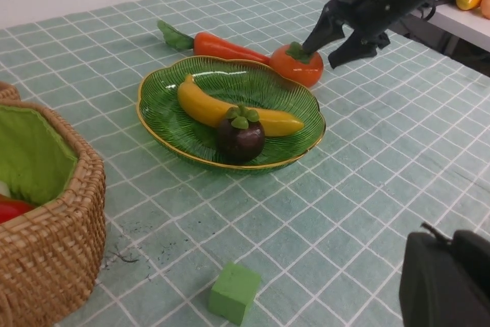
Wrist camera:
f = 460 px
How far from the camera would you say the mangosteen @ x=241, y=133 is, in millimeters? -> 535
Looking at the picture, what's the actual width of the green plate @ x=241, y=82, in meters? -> 0.245
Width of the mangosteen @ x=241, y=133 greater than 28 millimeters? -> yes
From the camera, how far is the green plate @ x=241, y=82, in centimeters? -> 69.1
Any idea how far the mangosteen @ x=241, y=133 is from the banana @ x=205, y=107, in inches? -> 3.2
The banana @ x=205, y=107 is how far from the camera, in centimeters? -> 58.9
